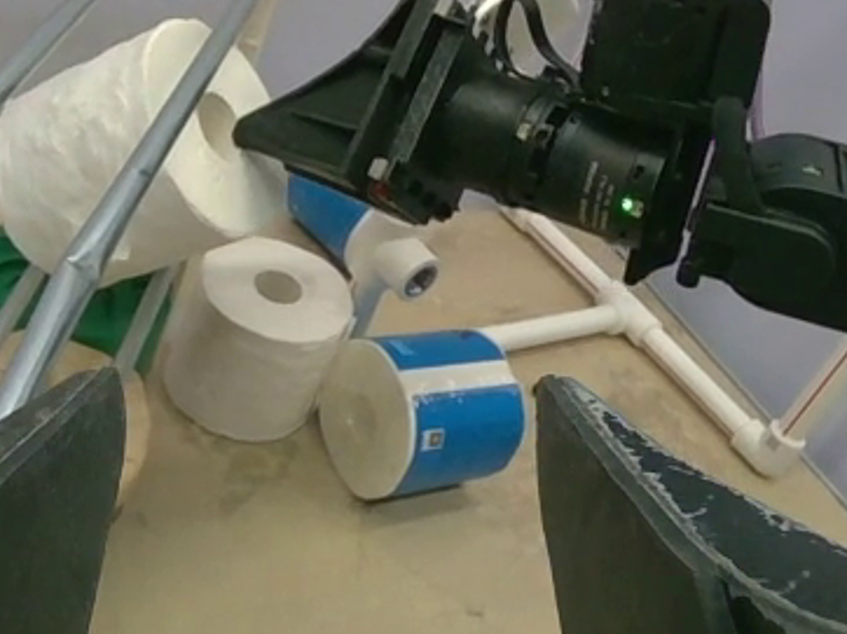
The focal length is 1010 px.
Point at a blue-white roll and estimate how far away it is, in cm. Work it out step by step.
Location: (424, 408)
Edge pixels: (409, 335), (435, 487)
Apparent size = √((435 - 409)² + (487 - 335)²) = 154 px
Actual size ≈ 10.5 cm
Depth = focal length × actual size / apparent size = 1010 × 10.5 / 154 = 68.9 cm
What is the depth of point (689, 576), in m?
0.077
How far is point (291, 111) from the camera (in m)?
0.493
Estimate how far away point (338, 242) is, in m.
0.905
